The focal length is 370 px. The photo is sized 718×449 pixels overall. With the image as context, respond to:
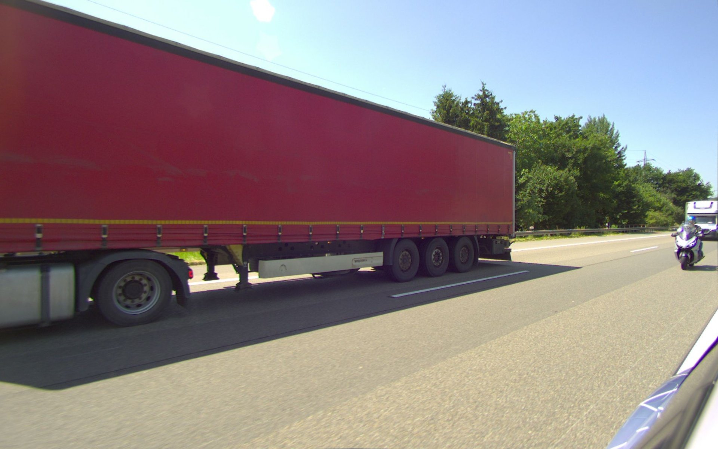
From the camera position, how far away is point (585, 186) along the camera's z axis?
165ft

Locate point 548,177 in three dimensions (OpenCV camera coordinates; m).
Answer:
(20.75, -4.43, 39.60)

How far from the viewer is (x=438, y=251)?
984 centimetres

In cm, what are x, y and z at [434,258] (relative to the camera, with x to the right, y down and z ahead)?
(212, 97, 979)

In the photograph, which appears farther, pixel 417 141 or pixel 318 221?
pixel 417 141

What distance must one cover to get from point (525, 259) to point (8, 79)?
47.8 feet

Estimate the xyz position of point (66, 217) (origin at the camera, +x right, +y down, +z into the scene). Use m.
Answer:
(-3.57, -0.03, 4.61)

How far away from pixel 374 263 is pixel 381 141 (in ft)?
8.59

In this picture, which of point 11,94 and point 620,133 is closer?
point 11,94

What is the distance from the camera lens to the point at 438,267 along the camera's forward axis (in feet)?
32.4

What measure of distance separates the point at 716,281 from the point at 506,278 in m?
5.04

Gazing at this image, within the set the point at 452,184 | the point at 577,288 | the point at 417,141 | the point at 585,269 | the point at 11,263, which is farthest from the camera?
the point at 585,269

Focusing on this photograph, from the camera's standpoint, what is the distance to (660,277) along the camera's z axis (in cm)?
968

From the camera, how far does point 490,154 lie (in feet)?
37.9

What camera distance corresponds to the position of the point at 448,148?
10124 millimetres

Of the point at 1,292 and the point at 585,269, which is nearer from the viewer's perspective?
the point at 1,292

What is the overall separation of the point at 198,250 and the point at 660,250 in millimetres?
21593

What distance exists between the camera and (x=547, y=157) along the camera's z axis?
5081 cm

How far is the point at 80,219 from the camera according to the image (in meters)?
4.72

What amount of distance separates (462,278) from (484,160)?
389cm

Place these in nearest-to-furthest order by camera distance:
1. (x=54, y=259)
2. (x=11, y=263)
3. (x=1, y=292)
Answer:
(x=1, y=292), (x=11, y=263), (x=54, y=259)

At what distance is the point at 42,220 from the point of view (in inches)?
176

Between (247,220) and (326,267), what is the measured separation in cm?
199
